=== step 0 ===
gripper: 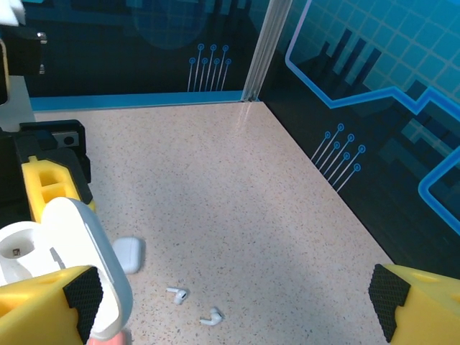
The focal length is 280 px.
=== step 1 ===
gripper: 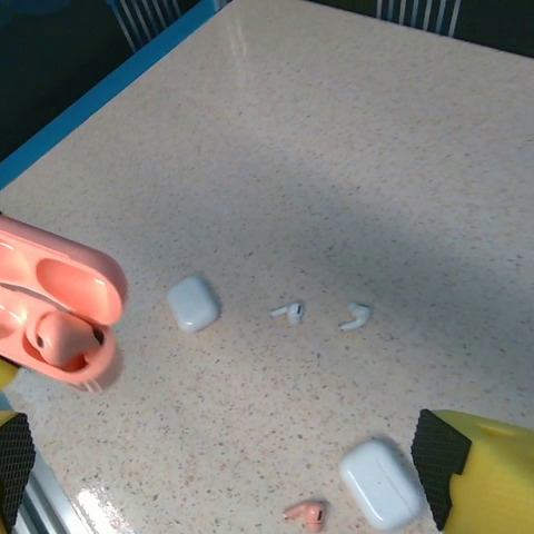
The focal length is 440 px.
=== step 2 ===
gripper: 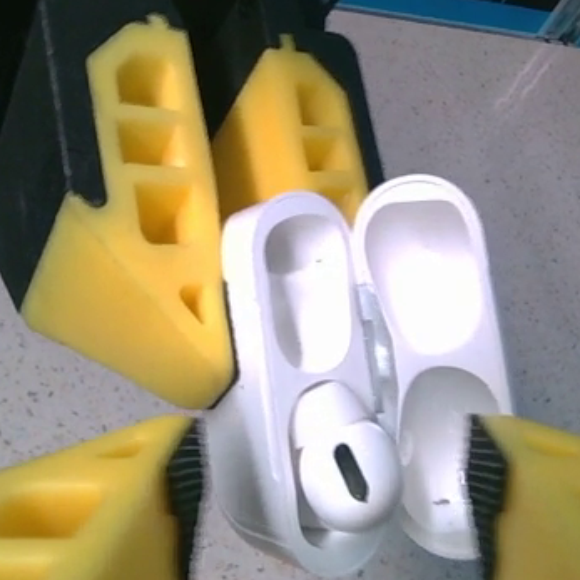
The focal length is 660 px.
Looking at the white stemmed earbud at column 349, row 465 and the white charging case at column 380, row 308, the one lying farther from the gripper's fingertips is the white charging case.
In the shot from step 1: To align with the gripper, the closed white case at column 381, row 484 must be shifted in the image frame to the left.
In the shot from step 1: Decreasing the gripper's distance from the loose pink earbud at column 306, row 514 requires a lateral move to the right.
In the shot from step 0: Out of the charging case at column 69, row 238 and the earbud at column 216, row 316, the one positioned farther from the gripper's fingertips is the earbud.
